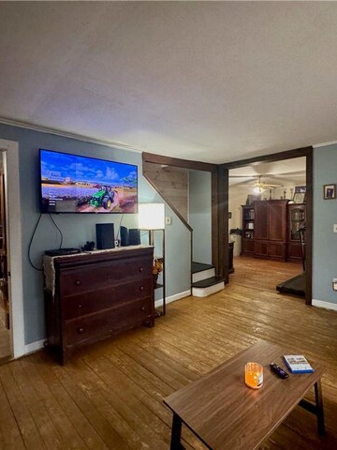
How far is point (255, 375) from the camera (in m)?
1.334
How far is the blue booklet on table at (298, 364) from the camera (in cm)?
149.9
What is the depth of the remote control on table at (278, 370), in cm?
142.8
